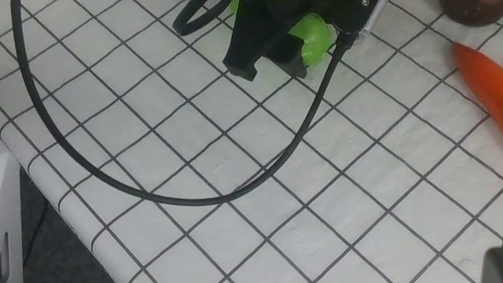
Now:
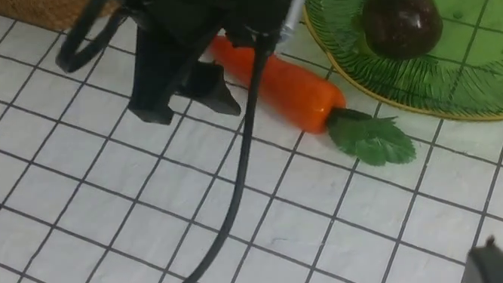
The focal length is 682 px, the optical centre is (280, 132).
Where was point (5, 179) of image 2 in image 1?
[234, 111]
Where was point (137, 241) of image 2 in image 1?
[333, 209]
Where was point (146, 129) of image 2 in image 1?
[370, 111]
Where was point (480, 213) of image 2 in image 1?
out of view
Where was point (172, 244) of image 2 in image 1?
[364, 225]
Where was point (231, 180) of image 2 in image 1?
[438, 187]
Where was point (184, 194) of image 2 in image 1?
[389, 183]
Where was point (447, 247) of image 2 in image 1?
out of view
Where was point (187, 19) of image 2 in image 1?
moved
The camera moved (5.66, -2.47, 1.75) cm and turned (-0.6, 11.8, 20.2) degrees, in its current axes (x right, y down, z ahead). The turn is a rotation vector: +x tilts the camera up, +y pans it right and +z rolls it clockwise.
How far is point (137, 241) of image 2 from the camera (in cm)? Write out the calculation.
Same point in image 1: (333, 209)
Lens distortion: small
With the camera's turn undone = (333, 209) rotated by (0.6, -11.8, -20.2) degrees = (217, 204)
Shift in x = 217 - 137 = 80 px
Pixels from centre = 217 - 280 = -63 px
Depth = (focal length * move right - pixels from centre * move ahead) / shift = (682 * 5.66 - (-63) * 1.75) / 80 = (3860.12 - (-110.25)) / 80 = 3970.37 / 80 = 49.6 cm
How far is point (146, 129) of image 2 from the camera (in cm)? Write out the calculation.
Same point in image 1: (370, 111)
Lens distortion: small
With the camera's turn undone = (370, 111) rotated by (0.6, -11.8, -20.2) degrees = (218, 99)
Shift in x = 218 - 146 = 72 px
Pixels from centre = 218 - 280 = -62 px
Depth = (focal length * move right - pixels from centre * move ahead) / shift = (682 * 5.66 - (-62) * 1.75) / 72 = (3860.12 - (-108.5)) / 72 = 3968.62 / 72 = 55.1 cm
